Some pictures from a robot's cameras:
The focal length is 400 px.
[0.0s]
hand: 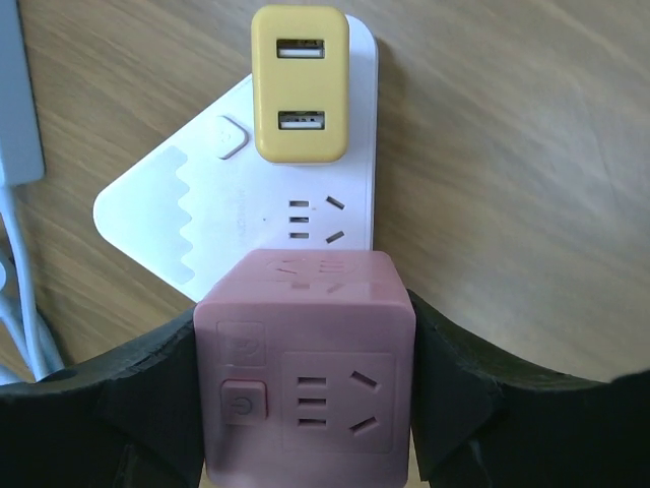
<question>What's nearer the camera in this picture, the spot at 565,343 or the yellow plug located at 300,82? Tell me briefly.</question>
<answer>That's the yellow plug located at 300,82.</answer>
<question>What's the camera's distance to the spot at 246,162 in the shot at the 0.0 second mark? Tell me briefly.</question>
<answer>Depth: 15.1 centimeters.</answer>
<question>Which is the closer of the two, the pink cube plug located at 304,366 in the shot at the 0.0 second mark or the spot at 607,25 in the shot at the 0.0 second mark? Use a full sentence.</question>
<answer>The pink cube plug located at 304,366 in the shot at the 0.0 second mark is nearer the lens.</answer>
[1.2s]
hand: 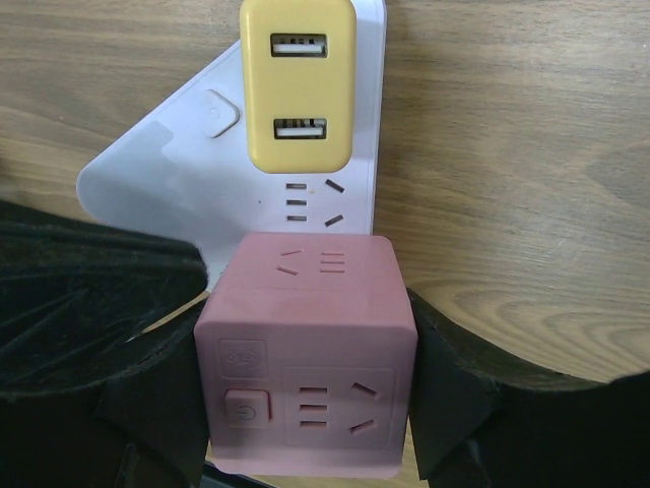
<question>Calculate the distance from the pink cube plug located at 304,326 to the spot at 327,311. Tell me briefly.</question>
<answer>Roughly 0.8 centimeters.</answer>
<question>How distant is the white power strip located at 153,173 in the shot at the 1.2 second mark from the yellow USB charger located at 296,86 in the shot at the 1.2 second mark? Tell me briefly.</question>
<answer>Just about 8.6 centimeters.</answer>
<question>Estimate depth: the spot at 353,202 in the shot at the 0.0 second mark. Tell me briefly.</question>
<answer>Roughly 15.1 centimeters from the viewpoint.</answer>
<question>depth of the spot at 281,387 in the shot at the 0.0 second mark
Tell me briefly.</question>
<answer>About 10.7 centimeters.</answer>
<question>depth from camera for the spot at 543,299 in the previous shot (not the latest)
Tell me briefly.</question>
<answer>Looks like 18.1 centimeters.</answer>
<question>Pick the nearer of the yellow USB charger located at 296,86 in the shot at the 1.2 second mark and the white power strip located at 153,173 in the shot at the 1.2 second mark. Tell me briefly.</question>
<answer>the yellow USB charger</answer>
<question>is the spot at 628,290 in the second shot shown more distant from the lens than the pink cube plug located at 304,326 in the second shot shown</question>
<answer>Yes.</answer>
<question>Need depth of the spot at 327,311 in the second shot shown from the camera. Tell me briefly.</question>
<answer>10.6 centimeters.</answer>
